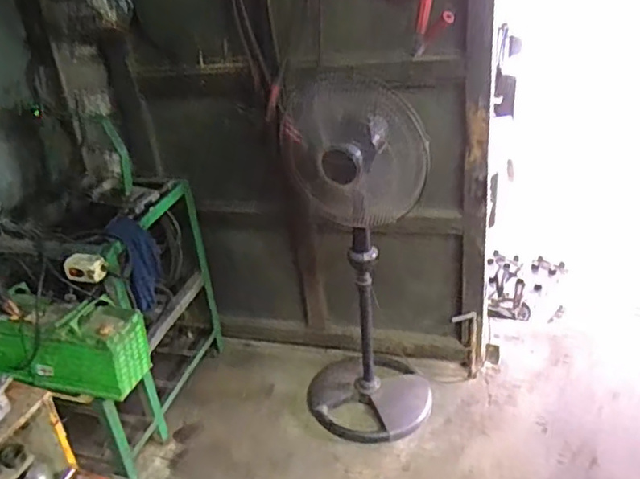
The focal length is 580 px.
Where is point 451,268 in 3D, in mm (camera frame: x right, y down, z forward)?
(444, 101, 2023)

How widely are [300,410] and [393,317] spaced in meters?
0.497

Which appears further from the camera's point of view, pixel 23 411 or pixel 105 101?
pixel 105 101

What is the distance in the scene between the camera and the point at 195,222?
2.139 meters

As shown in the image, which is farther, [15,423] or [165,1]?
[165,1]

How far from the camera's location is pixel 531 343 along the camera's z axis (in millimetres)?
2232

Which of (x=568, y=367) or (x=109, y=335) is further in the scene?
(x=568, y=367)

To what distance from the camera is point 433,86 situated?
1681mm

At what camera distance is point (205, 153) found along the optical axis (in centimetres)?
205.6

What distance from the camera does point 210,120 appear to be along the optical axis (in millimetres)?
2000

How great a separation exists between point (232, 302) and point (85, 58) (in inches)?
42.01

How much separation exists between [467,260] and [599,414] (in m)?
0.624

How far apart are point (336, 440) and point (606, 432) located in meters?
0.828

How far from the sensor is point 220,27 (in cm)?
187.0

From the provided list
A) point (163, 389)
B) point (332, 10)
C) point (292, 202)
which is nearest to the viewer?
point (332, 10)

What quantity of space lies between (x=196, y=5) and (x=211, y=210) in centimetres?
68.8

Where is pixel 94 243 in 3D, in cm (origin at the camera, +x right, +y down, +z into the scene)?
(-63.0, 1.2, 158.7)

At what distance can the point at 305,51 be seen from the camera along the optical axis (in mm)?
1743

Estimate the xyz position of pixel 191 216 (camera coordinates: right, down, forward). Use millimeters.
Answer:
(-476, -84, 2116)

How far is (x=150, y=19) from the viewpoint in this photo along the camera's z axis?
73.70 inches

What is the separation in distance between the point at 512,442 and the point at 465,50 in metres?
1.190

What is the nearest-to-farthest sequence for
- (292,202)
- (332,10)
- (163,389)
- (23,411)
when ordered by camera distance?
(23,411)
(332,10)
(292,202)
(163,389)

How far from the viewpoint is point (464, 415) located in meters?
1.974
